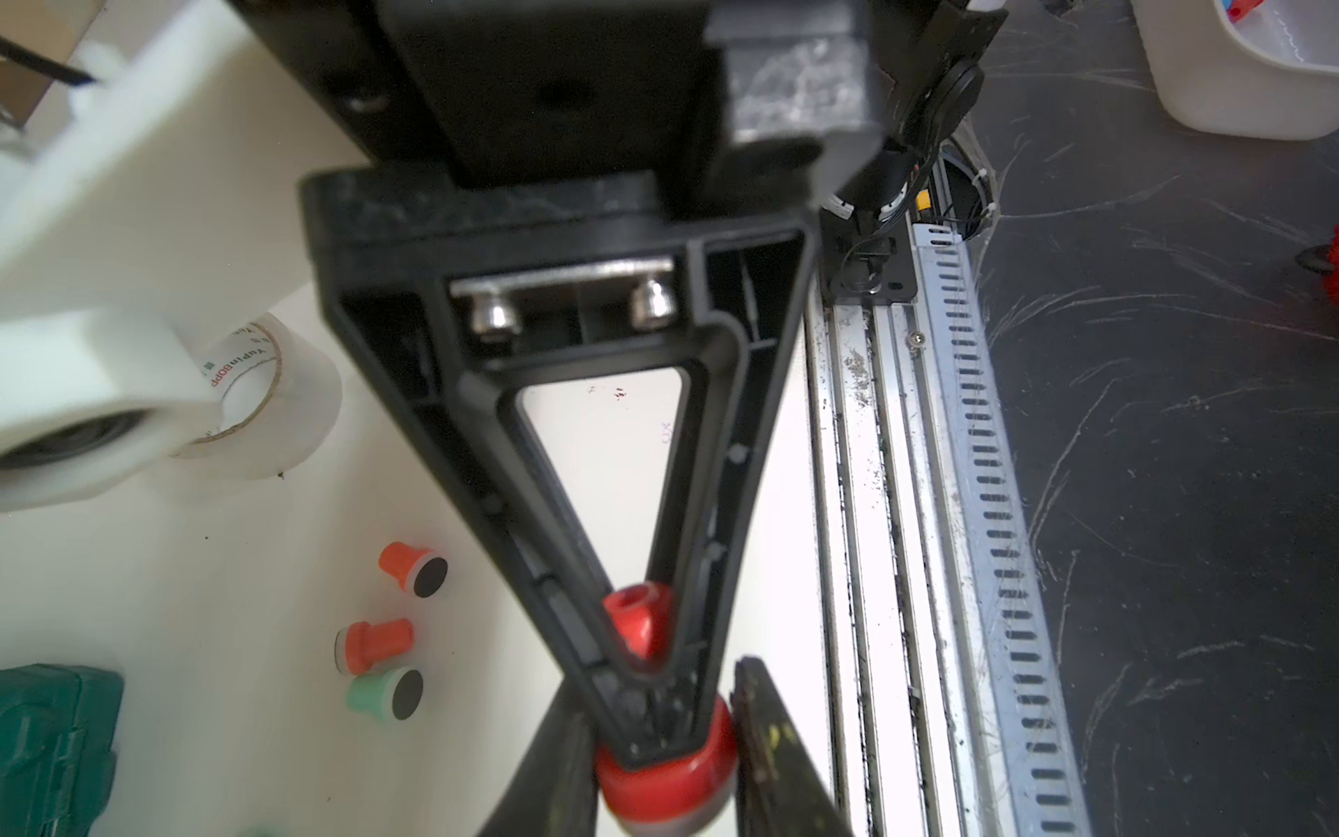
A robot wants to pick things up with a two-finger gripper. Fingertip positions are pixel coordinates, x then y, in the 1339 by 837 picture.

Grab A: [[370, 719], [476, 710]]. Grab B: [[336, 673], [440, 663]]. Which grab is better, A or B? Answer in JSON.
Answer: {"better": "B", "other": "finger_hits_object"}

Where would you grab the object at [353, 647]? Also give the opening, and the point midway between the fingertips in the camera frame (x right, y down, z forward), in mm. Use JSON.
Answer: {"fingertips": [[335, 674], [441, 650]], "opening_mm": 62, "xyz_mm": [-164, 134, 273]}

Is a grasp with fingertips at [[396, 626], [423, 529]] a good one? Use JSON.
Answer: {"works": false, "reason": "blocked"}

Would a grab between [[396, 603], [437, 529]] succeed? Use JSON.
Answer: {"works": true}

